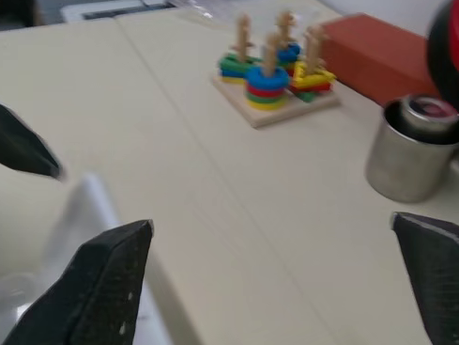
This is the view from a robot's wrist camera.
Question: How big is the steel cup at [412, 149] along its longest side?
Answer: 4.0 inches

Question: Not the length, the width: how wide is the steel cup at [412, 149]?
Answer: 2.8 inches

